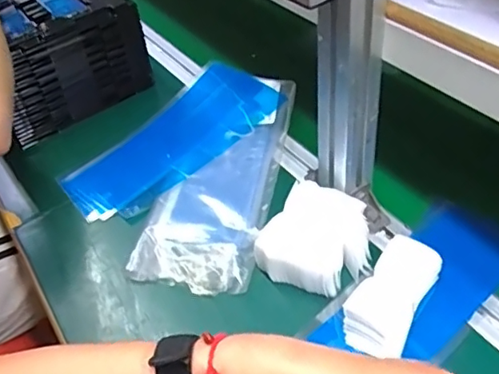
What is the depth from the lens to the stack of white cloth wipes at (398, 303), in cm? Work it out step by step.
Edges: (415, 240), (362, 353)
Physical size across the line of sight ≈ 11.0 cm
Apparent size = √((415 - 362)² + (353 - 240)²) = 125 px
Focal length ≈ 550 px
Distance = focal length · physical size / apparent size = 550 · 11.0 / 125 = 48.4 cm
